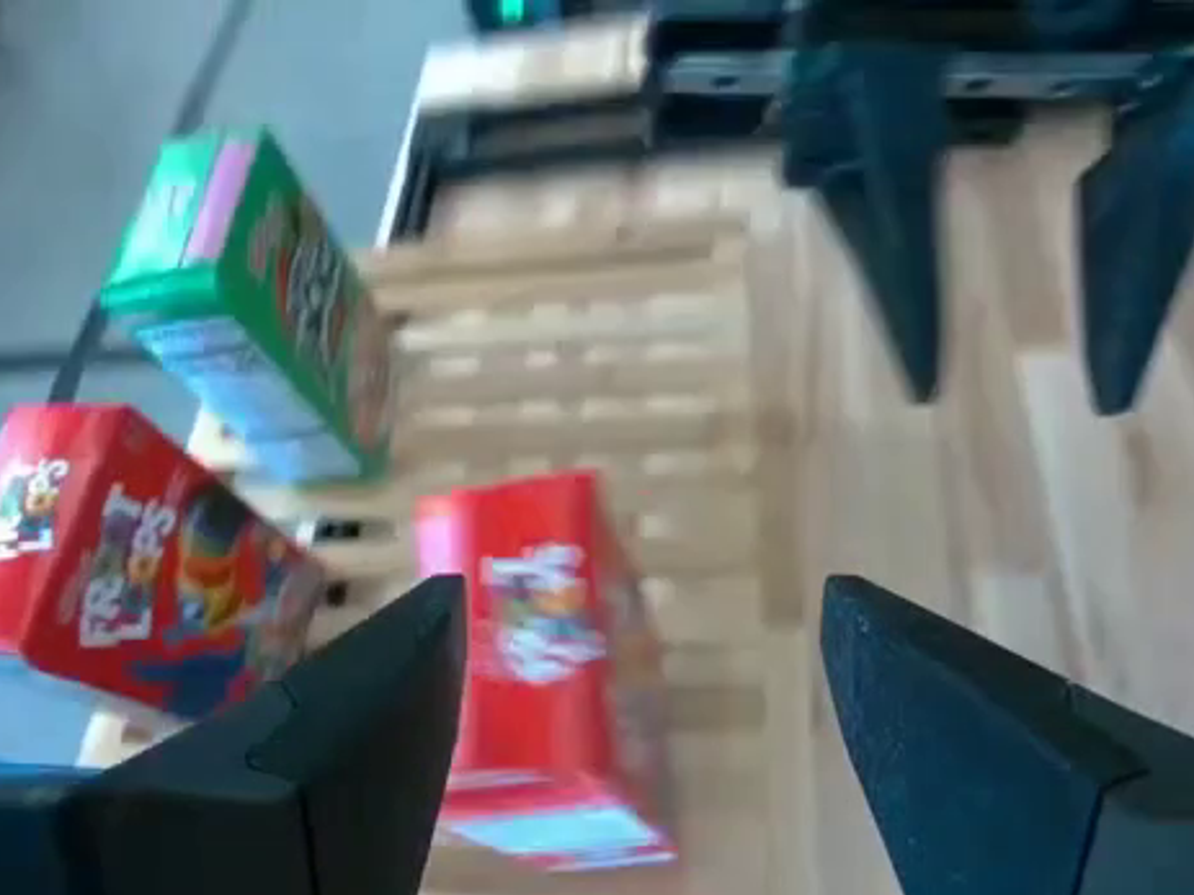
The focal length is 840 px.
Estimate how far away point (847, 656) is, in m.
0.10
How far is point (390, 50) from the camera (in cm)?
237.2
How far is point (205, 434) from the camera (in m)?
0.38
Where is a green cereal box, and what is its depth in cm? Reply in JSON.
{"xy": [233, 292], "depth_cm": 25.3}
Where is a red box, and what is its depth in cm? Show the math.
Position in the image: (114, 579)
Edge pixels: (89, 683), (153, 425)
Span in pixels = sqrt((153 - 89)^2 + (683 - 425)^2) = 266 px
Actual span: about 7.1 cm
Depth = focal length * actual span / span in pixels = 840 * 7.1 / 266 = 22.4 cm
